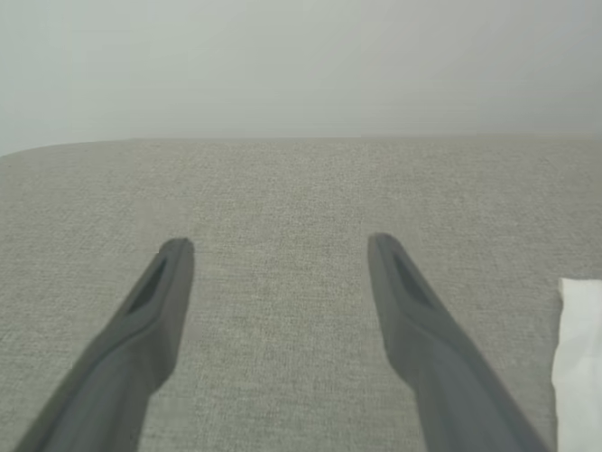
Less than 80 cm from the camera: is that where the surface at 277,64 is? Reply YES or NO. YES
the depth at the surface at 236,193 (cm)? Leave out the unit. 32.0
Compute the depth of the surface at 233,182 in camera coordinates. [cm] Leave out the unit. 33.7
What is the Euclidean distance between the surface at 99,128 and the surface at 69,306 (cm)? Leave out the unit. 50.7
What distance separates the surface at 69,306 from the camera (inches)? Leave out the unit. 9.3
